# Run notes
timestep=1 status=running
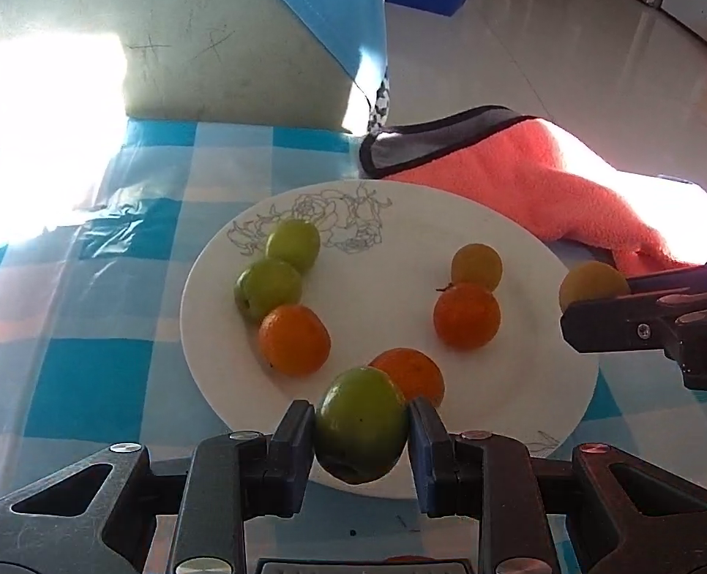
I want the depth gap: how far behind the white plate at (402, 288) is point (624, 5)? 206.5 cm.
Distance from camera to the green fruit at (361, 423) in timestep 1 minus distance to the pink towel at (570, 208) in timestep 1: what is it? -18.8 cm.
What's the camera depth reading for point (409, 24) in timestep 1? 154.1 cm.
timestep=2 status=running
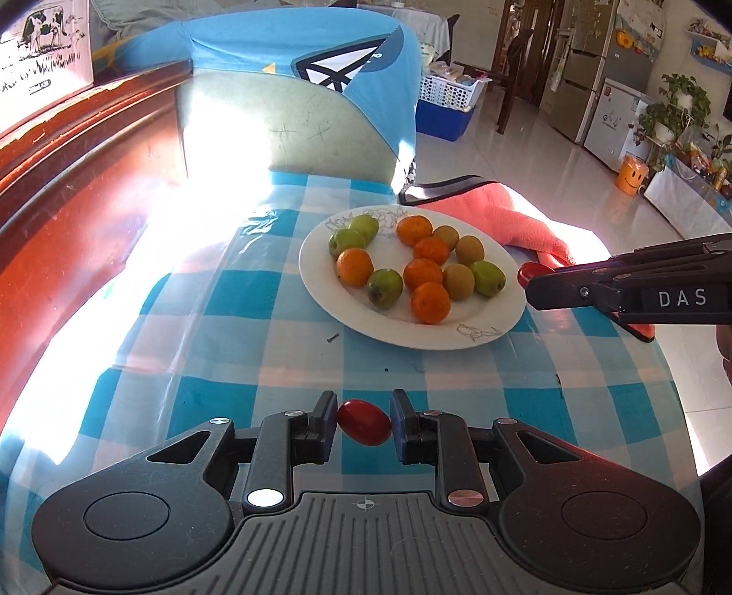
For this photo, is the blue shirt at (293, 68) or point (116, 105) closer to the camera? Point (116, 105).
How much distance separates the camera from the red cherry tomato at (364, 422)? 13.0 cm.
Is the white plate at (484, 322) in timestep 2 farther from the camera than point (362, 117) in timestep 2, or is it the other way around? Point (362, 117) in timestep 2.
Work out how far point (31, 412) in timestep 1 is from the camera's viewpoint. 21.4 cm.
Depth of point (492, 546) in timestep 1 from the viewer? 6.7 cm.
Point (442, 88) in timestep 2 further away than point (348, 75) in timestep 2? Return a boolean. True
